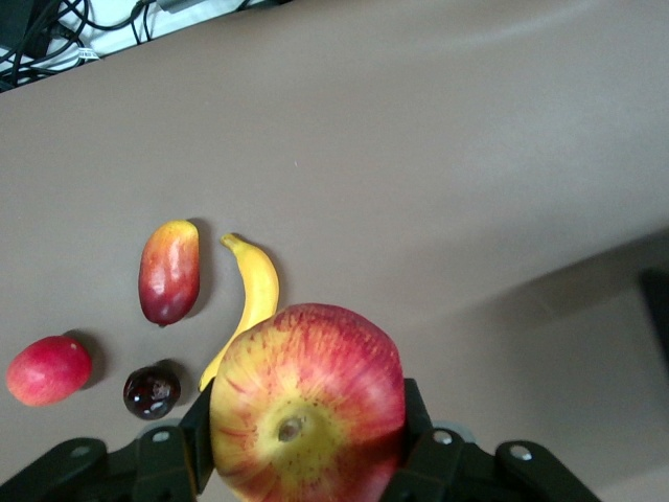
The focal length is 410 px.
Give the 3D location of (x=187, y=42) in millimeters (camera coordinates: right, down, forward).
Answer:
(-178, -253, 476)

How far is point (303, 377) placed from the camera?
0.120 meters

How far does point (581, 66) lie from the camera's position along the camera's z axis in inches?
18.08

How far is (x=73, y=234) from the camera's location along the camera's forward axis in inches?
19.58

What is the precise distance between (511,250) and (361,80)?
266 mm

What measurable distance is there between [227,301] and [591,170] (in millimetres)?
457

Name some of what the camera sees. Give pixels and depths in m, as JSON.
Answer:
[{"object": "apple", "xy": [306, 404], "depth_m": 0.120}]

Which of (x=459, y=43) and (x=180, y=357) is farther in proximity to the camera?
(x=180, y=357)

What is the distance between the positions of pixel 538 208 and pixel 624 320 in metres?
0.168

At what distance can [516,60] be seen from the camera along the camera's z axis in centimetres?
46.2

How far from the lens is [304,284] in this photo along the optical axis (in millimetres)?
489

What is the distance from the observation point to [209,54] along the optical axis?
0.476m

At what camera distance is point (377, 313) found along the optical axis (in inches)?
19.19

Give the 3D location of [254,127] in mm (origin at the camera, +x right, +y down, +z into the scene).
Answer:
(-99, -152, 479)

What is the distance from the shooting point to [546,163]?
0.468 m

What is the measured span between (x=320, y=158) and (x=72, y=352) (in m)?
0.368
